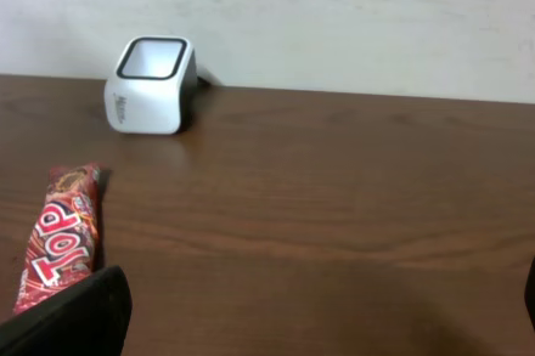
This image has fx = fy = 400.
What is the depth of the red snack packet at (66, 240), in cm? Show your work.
True size: about 4.9 cm
Opposite edges: (32, 233), (95, 247)
Size in the image = sqrt((95 - 32)^2 + (247 - 233)^2) = 65 px
Depth = focal length * true size / size in the image = 400 * 4.9 / 65 = 30.2 cm
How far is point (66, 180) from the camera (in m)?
0.35
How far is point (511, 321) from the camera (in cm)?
27.6
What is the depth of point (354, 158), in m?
0.45
